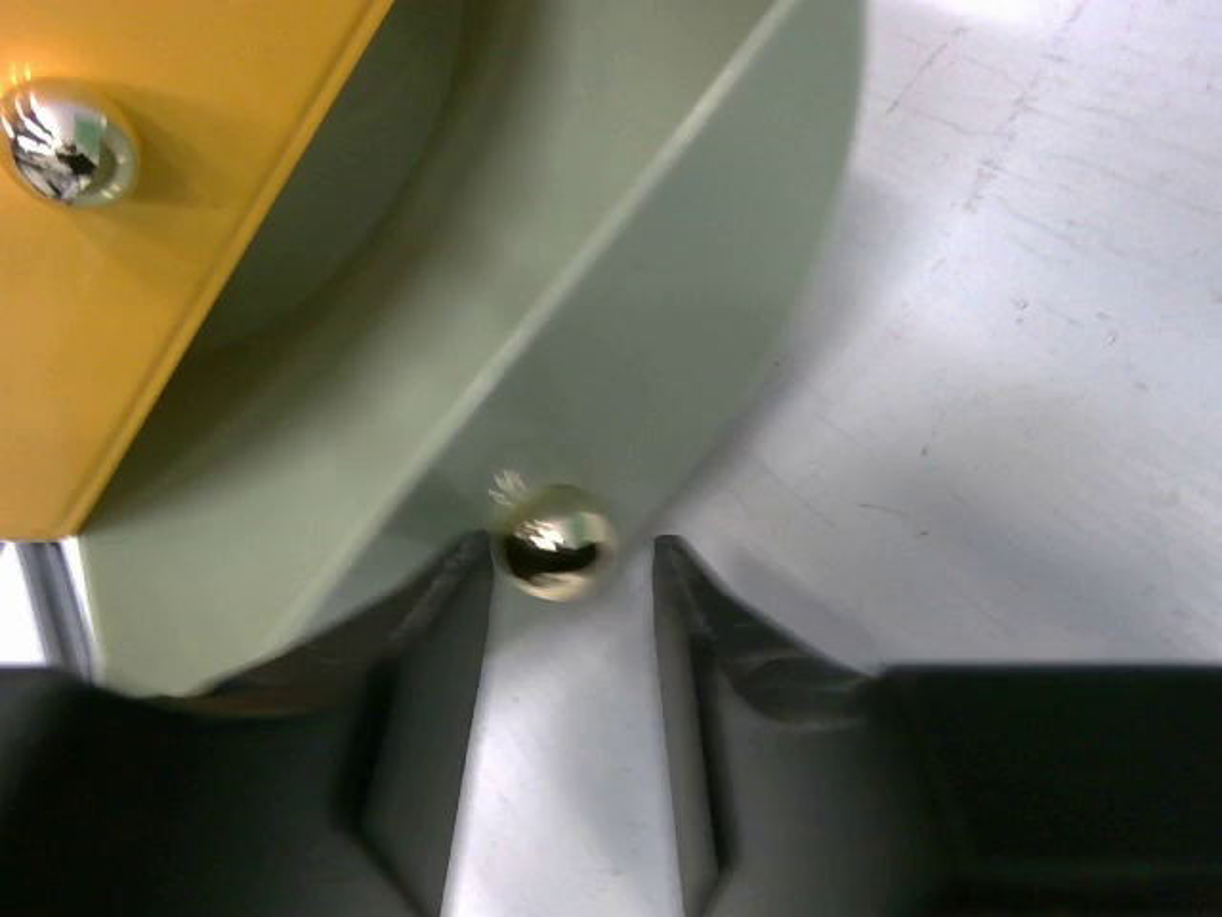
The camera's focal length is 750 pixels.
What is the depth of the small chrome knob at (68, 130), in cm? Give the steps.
Real size: about 2.1 cm
Edge pixels: (68, 85), (68, 203)
Apparent size = 203 - 85 = 118 px
Depth = focal length * real size / apparent size = 750 * 2.1 / 118 = 13.3 cm
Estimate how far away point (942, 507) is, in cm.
16.5
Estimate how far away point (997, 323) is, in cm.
16.5
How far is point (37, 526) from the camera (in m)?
0.18
